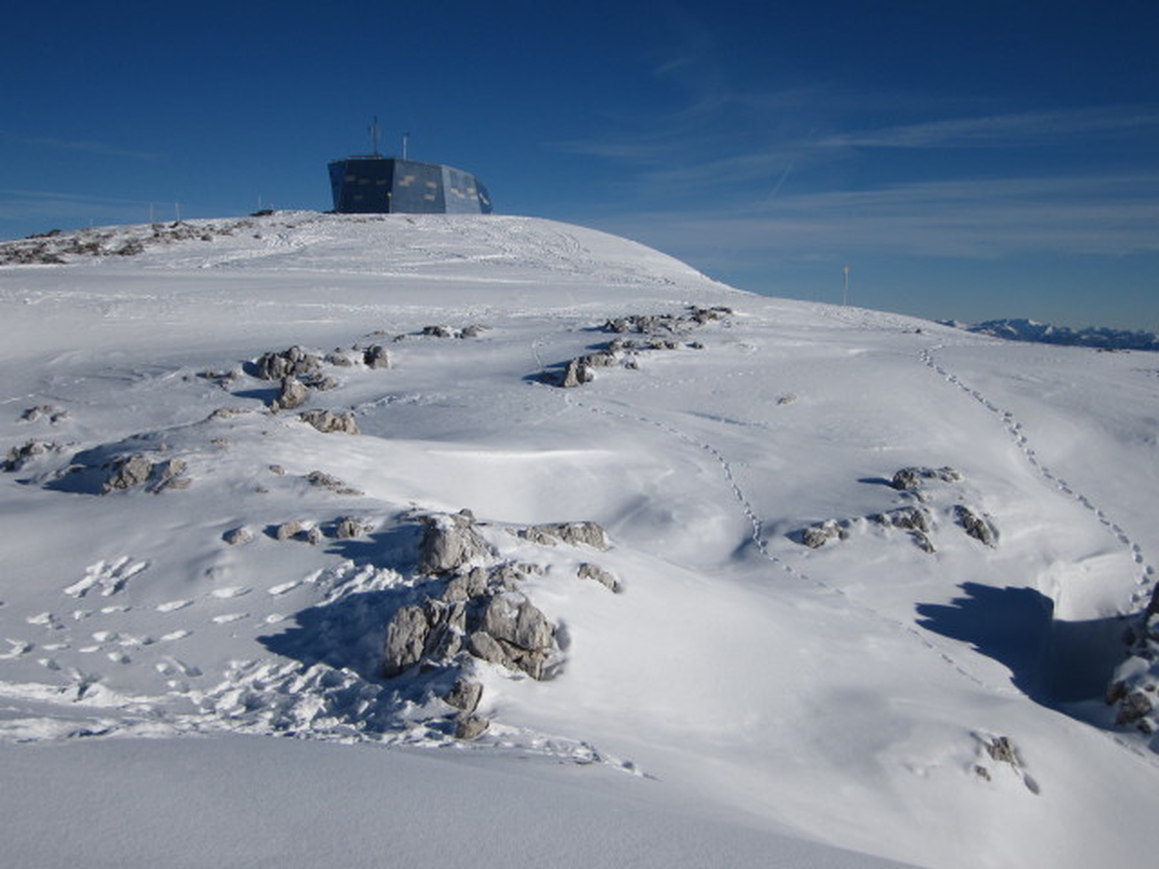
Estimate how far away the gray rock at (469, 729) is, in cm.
630.9
